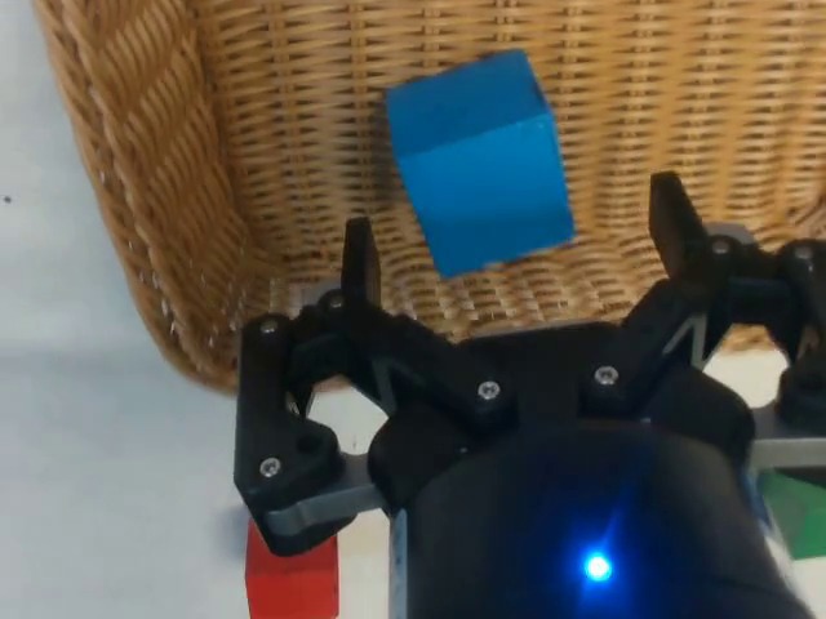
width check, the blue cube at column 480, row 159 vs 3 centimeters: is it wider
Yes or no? yes
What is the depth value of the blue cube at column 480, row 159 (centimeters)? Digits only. 24.1
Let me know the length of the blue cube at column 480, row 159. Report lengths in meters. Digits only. 0.068
